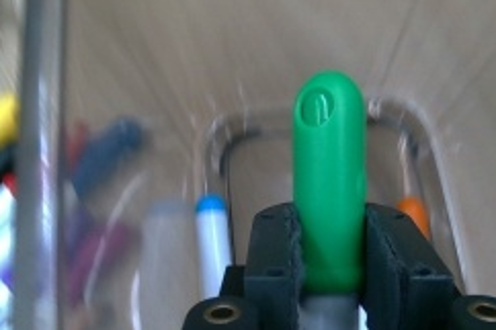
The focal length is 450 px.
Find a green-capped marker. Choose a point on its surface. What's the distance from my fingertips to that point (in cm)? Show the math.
Where the fingertips would meet: pixel (327, 243), depth ≈ 11.2 cm
Green-capped marker: pixel (331, 105), depth ≈ 10.2 cm
Ahead = object depth - fingertip depth = 10.2 - 11.2 = -1.0 cm
Right of the fingertips ≈ 0.0 cm
Down from the fingertips ≈ -3.2 cm
Total distance = √(ahead² + right² + down²) = √((-1.0)² + 0.0² + (-3.2)²) = 3.4 cm
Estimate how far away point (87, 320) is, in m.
0.211
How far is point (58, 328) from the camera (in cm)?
8.8
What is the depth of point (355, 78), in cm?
24.5
